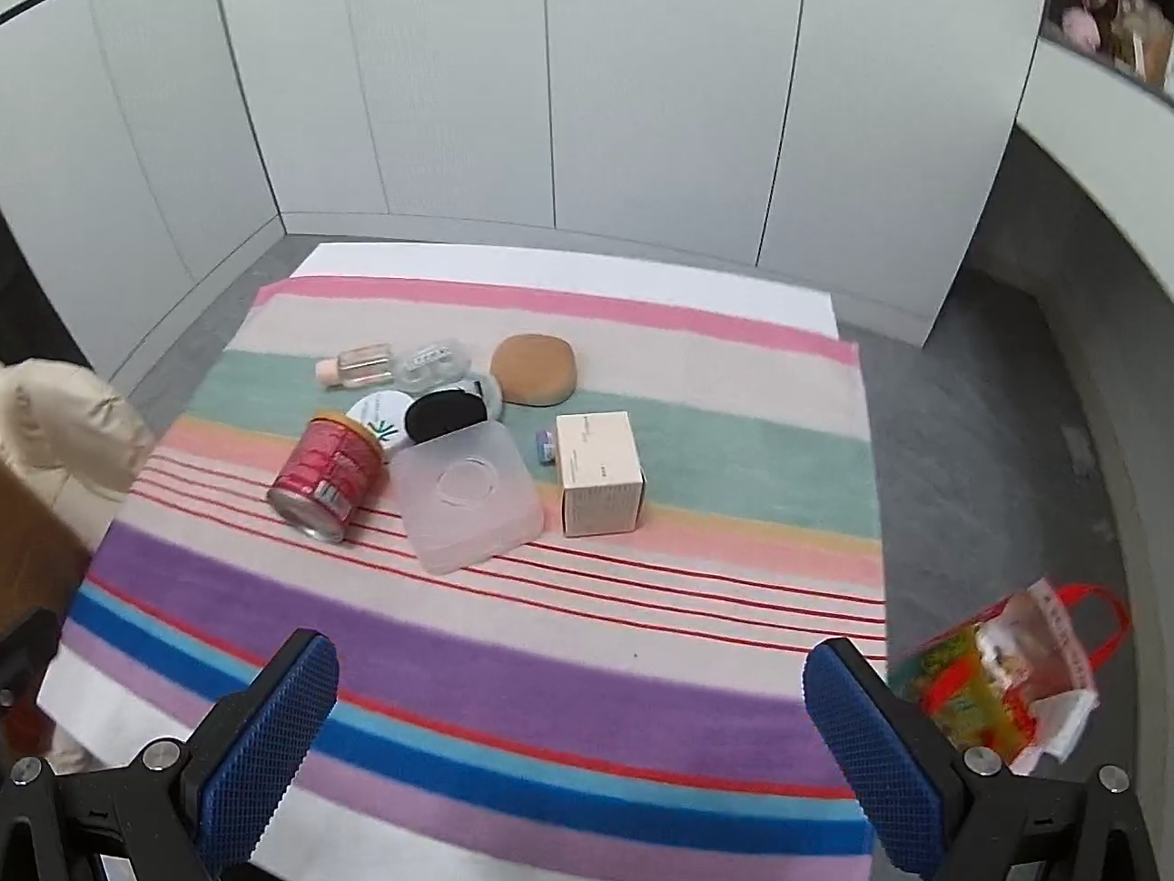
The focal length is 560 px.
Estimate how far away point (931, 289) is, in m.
0.987
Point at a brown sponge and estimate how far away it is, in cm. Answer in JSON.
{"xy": [531, 370], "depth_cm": 39.4}
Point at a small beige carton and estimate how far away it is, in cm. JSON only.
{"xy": [602, 480], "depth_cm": 29.5}
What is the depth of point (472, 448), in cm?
34.2
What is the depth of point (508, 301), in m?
0.466
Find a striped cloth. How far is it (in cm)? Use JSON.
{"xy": [592, 709], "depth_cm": 27.2}
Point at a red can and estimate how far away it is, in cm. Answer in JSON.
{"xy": [335, 464], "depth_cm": 30.9}
